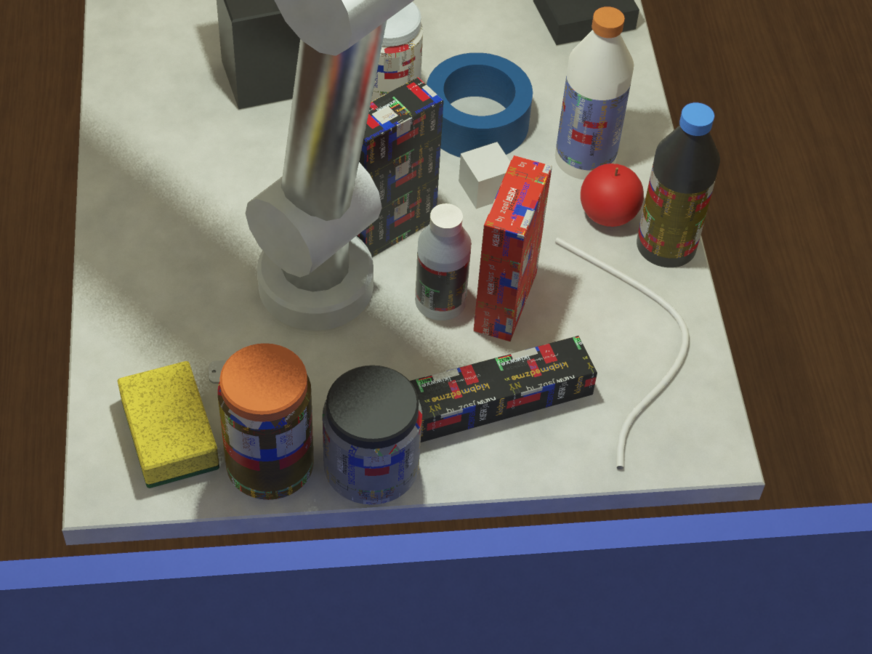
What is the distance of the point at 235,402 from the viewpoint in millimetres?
1345

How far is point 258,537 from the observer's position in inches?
98.11

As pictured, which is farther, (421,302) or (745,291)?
(745,291)

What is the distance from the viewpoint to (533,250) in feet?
5.051

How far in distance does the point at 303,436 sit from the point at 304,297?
0.195 meters

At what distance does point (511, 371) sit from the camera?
1501mm

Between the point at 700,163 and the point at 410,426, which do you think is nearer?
the point at 410,426

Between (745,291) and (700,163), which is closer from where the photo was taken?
(700,163)

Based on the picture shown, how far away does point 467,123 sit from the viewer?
5.495 ft

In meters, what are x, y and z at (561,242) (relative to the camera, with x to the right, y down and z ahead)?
(0.127, -0.086, 1.639)

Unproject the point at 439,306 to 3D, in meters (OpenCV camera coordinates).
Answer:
(0.004, -0.020, 1.562)

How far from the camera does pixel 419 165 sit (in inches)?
61.65

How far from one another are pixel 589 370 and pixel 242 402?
344 millimetres

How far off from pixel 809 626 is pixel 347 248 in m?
0.597

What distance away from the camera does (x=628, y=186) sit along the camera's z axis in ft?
5.318

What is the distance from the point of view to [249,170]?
1.688m

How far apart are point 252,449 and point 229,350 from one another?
7.54 inches

